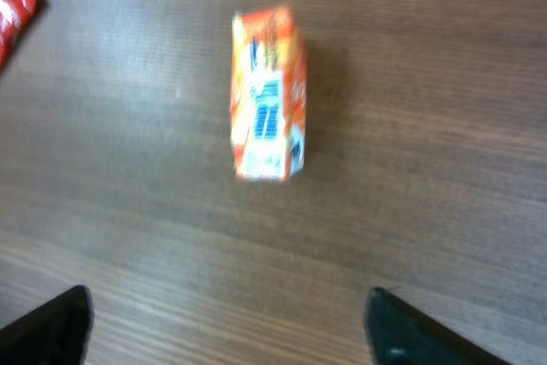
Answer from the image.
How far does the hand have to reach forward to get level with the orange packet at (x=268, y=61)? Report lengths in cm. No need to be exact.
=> 8 centimeters.
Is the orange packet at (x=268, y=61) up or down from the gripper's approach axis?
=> Up.
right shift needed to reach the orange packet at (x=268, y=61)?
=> Yes.
